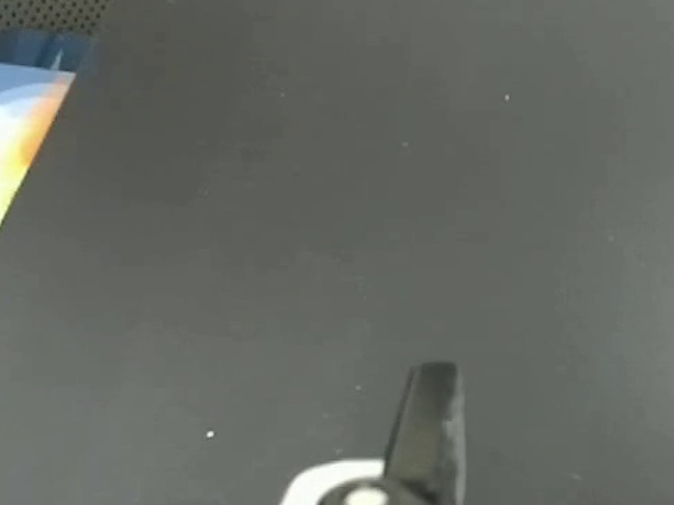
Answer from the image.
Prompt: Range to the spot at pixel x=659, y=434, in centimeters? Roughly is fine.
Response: 33

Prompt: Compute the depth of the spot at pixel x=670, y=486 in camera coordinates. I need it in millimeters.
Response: 317

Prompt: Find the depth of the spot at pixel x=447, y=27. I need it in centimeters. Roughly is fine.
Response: 43

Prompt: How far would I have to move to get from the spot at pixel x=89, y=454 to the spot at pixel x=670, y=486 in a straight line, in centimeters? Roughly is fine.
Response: 22

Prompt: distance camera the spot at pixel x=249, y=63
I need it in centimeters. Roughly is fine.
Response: 46

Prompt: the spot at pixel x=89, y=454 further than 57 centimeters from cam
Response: Nope.

